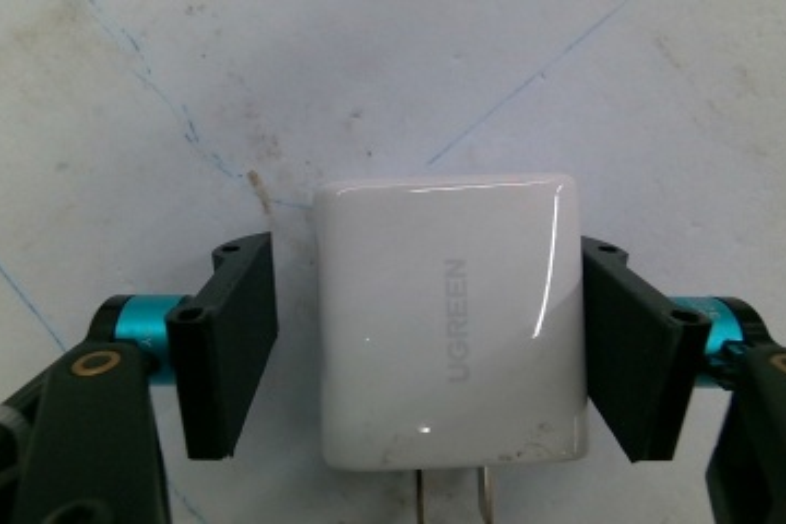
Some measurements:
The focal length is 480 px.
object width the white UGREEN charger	4 cm
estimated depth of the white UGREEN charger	8 cm
